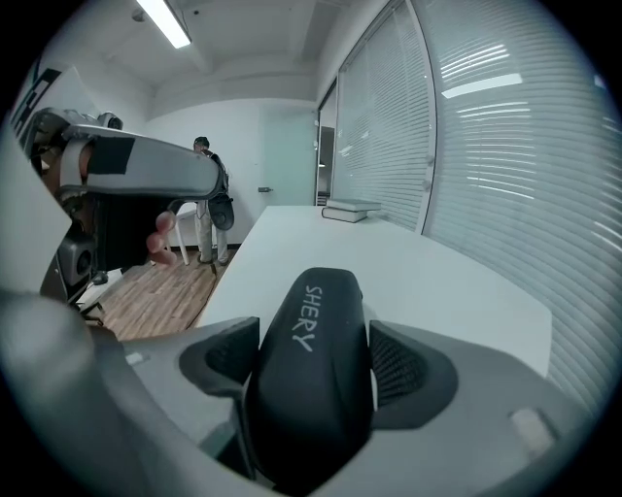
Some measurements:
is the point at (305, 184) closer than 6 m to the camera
Yep

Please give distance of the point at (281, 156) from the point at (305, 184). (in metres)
0.61

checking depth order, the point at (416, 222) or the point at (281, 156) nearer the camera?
point at (416, 222)

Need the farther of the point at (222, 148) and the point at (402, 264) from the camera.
point at (222, 148)

